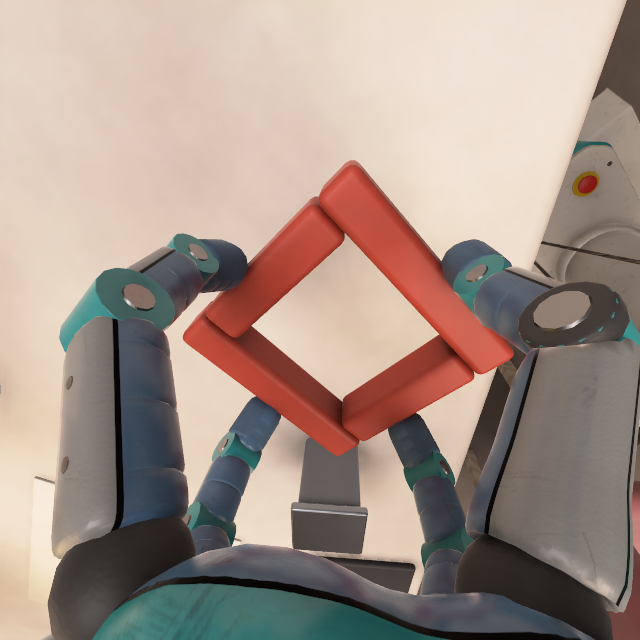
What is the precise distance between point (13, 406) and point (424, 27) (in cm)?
39.5

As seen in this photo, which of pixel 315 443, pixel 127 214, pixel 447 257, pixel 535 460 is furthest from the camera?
pixel 315 443

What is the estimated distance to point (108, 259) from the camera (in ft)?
0.700

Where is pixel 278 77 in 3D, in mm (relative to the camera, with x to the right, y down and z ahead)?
(-20, -116, 161)

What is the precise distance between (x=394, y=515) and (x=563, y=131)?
13.17 inches

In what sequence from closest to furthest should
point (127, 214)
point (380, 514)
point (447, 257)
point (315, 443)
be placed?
point (447, 257) → point (127, 214) → point (315, 443) → point (380, 514)

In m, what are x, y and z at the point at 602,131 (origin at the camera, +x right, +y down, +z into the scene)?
(0.599, -0.400, 0.710)

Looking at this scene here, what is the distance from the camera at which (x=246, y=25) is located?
15.2cm

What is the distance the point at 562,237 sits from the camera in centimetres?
71.8

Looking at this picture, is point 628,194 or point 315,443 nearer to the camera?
point 315,443

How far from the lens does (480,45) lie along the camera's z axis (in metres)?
0.150

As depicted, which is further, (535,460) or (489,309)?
(489,309)

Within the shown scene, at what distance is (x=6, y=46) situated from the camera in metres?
0.161

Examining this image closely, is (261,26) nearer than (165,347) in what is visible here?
No

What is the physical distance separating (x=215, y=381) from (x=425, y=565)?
7.73 inches

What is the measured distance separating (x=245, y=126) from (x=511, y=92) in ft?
0.425

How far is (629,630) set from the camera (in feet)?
1.788

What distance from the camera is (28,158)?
0.186m

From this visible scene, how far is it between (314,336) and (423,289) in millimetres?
135

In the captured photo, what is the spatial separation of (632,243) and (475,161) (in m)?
0.665

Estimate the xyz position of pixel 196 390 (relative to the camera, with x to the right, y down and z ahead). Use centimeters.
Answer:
(-9.8, 5.6, 26.5)

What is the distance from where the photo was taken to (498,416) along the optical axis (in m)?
1.297

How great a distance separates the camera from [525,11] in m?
0.144
